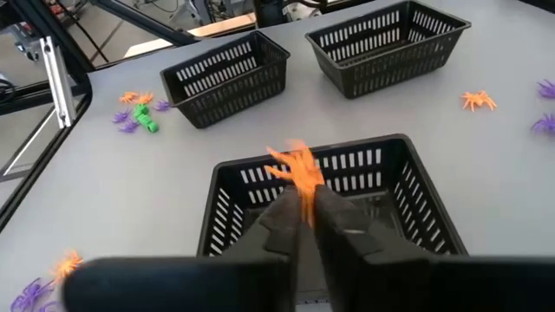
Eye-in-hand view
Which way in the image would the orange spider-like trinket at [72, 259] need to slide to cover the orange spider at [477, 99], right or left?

Right.

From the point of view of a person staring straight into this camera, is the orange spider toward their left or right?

Left.

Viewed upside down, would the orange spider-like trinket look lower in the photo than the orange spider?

No.

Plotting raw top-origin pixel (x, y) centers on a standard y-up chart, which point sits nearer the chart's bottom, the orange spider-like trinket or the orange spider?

The orange spider.

